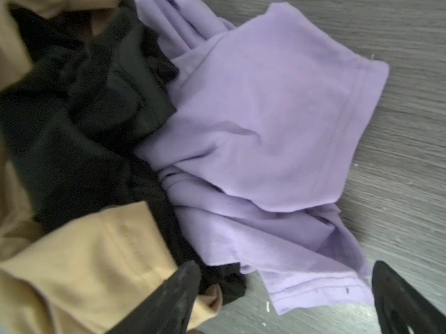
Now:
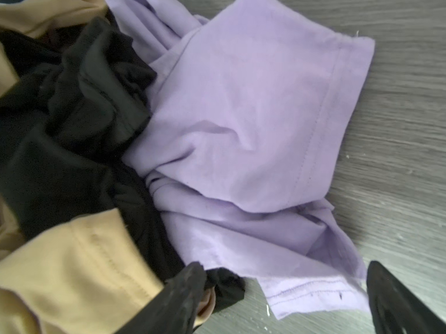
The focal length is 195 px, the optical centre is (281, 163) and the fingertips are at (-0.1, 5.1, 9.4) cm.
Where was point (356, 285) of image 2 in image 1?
[364, 280]
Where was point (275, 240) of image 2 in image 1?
[290, 237]
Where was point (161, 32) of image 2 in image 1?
[185, 31]
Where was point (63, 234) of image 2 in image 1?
[93, 223]
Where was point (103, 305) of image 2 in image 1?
[126, 296]
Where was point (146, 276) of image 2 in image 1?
[169, 269]
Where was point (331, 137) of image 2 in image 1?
[346, 147]
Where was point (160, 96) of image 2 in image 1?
[182, 93]
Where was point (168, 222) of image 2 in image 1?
[184, 216]
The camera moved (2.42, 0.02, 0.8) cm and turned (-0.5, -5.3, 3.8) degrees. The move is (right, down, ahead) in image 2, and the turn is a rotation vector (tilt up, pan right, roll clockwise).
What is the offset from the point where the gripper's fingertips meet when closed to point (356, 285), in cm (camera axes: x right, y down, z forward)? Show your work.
Match in image 1: (364, 280)
Lens distortion: small
Corrected for the turn = (364, 280) rotated by (0.5, 5.3, -3.8) degrees = (394, 277)
Disparity in x = 394 - 356 = 38 px
Pixels from centre = 394 - 281 = 113 px
Depth = (focal length * move right - pixels from centre * move ahead) / disparity = (195 * 2.42 - 113 * 0.8) / 38 = (471.9 - 90.4) / 38 = 381.5 / 38 = 10.0 cm
Right of the camera: about 3.9 cm
Down from the camera: about 5.8 cm
Offset = (right, down, depth) - fingertips = (3.9, 5.8, 10.0) - (-0.1, 5.1, 9.4) = (4.0, 0.7, 0.6) cm
Would the fingertips close on that exact spot? maybe
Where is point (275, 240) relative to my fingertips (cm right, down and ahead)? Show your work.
Match in image 1: (290, 237)
Lens distortion: small
Corrected for the turn = (290, 237) rotated by (0.5, 5.3, -3.8) degrees = (313, 234)
Disparity in x = 313 - 275 = 38 px
Pixels from centre = 313 - 281 = 32 px
Depth = (focal length * move right - pixels from centre * move ahead) / disparity = (195 * 2.42 - 32 * 0.8) / 38 = (471.9 - 25.6) / 38 = 446.3 / 38 = 11.7 cm
Right of the camera: about -0.4 cm
Down from the camera: about 4.3 cm
Offset = (right, down, depth) - fingertips = (-0.4, 4.3, 11.7) - (-0.1, 5.1, 9.4) = (-0.3, -0.8, 2.3) cm
Would the fingertips close on that exact spot? no
